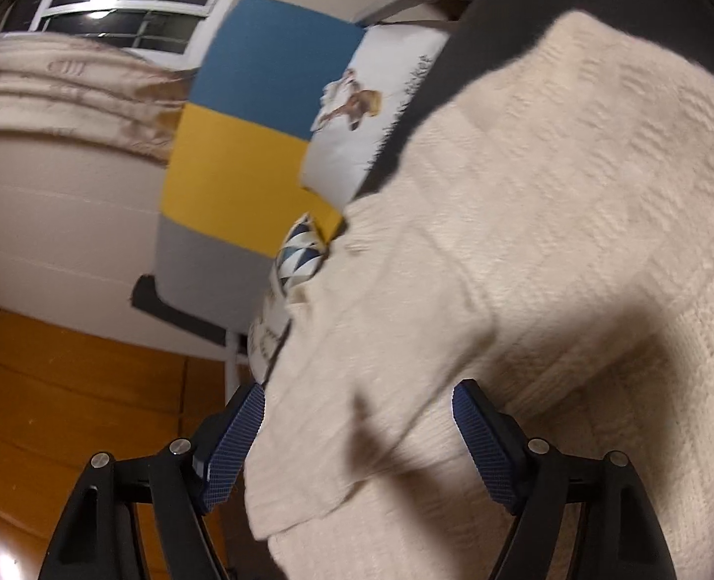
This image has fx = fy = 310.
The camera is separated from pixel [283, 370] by 12.9 inches.
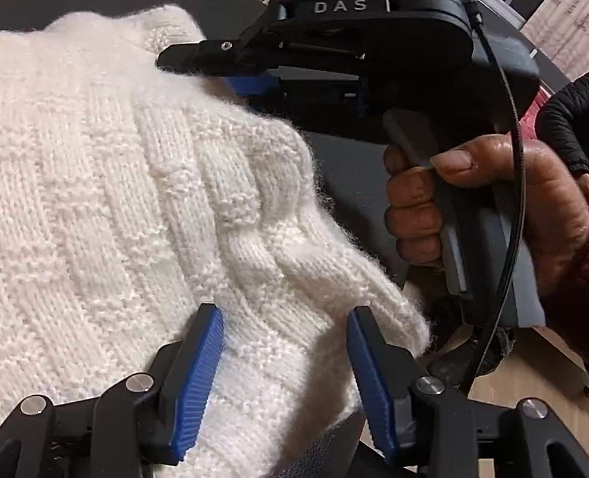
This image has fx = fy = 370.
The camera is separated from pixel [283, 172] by 5.2 inches.
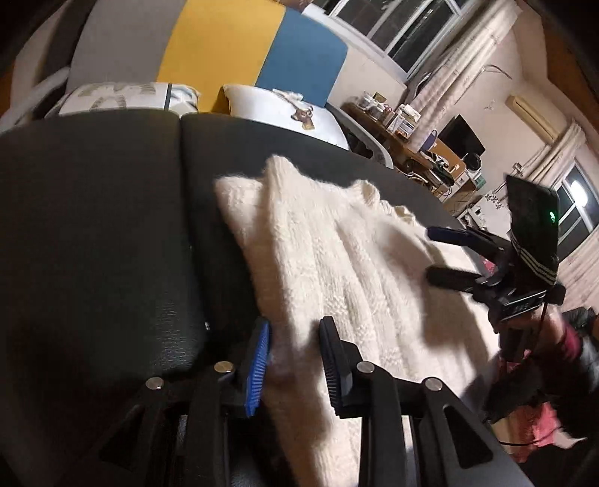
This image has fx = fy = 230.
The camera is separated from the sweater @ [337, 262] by 6.1 inches.
